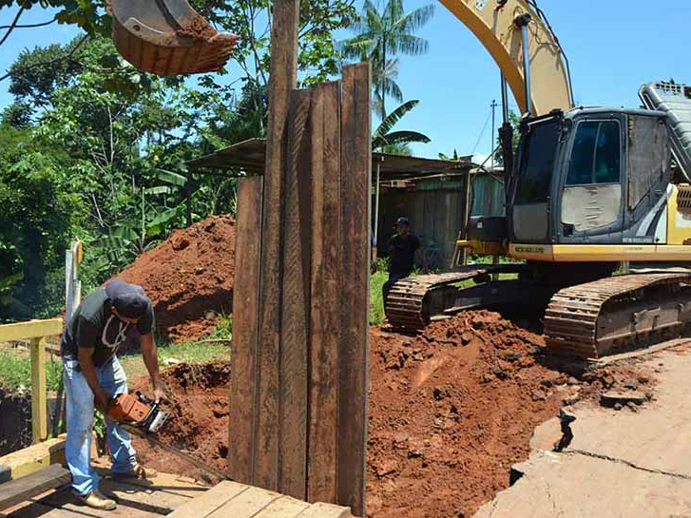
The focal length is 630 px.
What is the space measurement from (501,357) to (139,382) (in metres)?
3.48

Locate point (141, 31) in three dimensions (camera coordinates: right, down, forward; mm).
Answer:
(-743, -826, 2277)

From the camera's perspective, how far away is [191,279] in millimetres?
9494

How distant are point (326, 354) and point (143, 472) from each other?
1.90 metres

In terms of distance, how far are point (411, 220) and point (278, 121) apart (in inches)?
602

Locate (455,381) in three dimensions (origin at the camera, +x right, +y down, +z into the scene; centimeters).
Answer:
(100, 111, 581)

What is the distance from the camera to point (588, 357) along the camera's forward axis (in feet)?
19.1

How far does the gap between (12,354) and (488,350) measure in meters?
4.77

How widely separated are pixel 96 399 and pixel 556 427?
3276mm

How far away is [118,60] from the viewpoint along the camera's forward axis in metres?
4.61

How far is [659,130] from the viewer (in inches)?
278

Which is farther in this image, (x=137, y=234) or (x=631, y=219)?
(x=137, y=234)

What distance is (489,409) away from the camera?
17.7 feet

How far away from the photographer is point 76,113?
51.5 ft

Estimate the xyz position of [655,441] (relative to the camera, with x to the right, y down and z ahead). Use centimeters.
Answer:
(203, 120, 425)

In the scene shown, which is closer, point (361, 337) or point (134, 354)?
point (361, 337)

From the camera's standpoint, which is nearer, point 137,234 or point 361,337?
point 361,337

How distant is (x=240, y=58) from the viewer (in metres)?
15.0

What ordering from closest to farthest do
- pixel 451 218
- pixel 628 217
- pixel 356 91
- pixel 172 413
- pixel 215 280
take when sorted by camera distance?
1. pixel 356 91
2. pixel 172 413
3. pixel 628 217
4. pixel 215 280
5. pixel 451 218

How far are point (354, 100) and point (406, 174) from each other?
10064mm

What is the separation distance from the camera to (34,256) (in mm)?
8979

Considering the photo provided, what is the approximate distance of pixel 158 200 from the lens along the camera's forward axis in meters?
14.8

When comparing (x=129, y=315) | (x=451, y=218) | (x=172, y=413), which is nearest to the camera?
(x=129, y=315)
